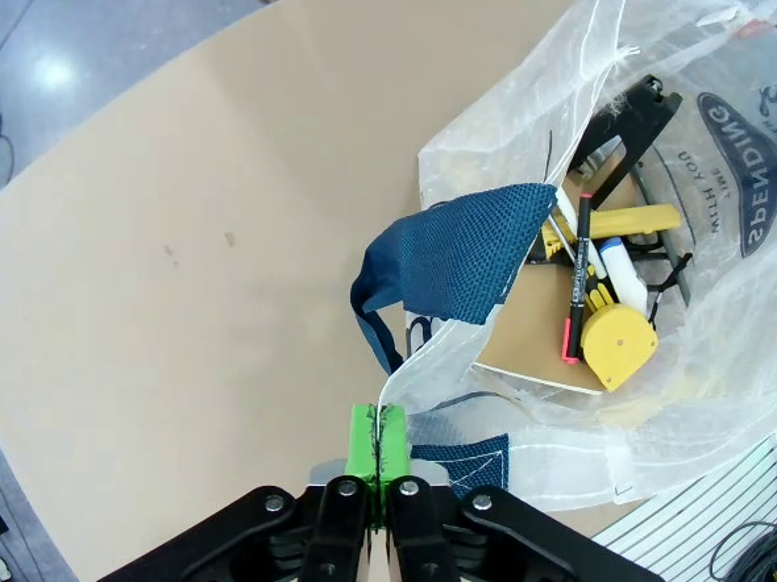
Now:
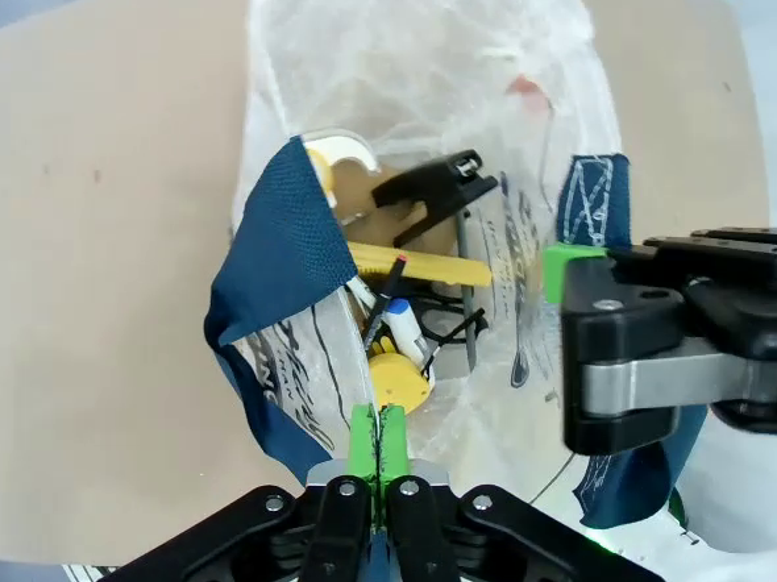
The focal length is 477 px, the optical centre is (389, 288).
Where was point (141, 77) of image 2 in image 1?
[241, 128]
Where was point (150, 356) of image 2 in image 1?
[345, 403]
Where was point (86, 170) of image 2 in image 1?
[215, 236]
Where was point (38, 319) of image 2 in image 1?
[206, 406]
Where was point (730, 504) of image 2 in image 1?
out of view
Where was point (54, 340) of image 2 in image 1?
[231, 423]
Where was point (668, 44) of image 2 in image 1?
out of view
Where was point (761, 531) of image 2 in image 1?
out of view
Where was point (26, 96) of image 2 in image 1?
[122, 187]
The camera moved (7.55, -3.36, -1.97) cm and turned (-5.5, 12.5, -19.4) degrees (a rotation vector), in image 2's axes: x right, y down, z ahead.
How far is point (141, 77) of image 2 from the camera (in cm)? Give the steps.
In image 1: (241, 128)
Lens distortion: too large to triangulate
Depth by eye ≈ 36.1 cm
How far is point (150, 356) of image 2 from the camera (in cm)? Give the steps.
In image 1: (345, 403)
Lens distortion: too large to triangulate
Depth by eye ≈ 39.6 cm
